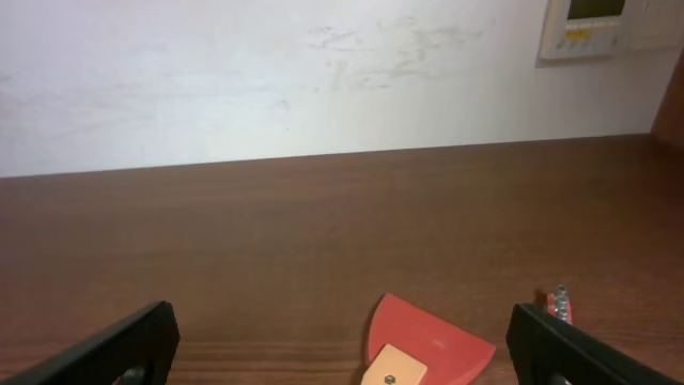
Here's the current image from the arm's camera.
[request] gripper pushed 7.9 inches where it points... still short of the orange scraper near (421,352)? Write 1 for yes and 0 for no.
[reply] 0
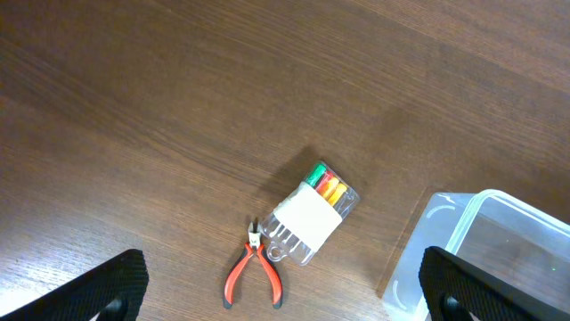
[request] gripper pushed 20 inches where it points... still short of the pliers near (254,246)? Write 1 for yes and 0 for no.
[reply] 0
